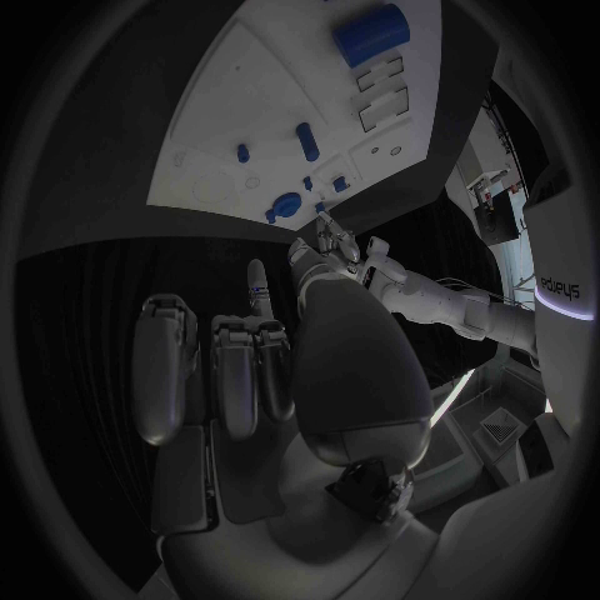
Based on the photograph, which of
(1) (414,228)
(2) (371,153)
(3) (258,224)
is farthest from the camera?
(1) (414,228)

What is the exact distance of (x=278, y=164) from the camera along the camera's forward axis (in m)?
0.22

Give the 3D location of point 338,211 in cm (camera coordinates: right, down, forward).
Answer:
(12.6, -20.9, 46.9)

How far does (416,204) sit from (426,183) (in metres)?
0.19

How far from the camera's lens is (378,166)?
0.28 m

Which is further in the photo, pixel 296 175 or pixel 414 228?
pixel 414 228

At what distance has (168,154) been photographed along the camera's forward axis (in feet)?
0.42

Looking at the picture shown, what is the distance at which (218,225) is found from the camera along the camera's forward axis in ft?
1.06

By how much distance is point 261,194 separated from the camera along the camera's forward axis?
0.28 meters

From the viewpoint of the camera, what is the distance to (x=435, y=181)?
0.38 m

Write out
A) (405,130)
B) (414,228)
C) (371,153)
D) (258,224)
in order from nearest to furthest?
1. (405,130)
2. (371,153)
3. (258,224)
4. (414,228)

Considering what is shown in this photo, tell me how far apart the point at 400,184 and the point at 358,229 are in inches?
12.78

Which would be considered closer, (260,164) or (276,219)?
(260,164)

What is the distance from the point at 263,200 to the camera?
0.975ft

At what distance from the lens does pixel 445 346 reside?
898 millimetres

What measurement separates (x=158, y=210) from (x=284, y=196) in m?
0.23

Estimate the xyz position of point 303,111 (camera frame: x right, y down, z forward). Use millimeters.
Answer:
(8, -162, 138)

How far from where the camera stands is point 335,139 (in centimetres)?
20.0

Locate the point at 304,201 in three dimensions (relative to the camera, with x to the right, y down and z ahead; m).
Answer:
(0.019, -0.175, 0.353)

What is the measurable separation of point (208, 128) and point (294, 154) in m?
0.12

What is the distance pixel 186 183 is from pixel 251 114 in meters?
0.12

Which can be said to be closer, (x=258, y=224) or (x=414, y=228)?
(x=258, y=224)

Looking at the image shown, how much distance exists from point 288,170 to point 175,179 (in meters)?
0.17
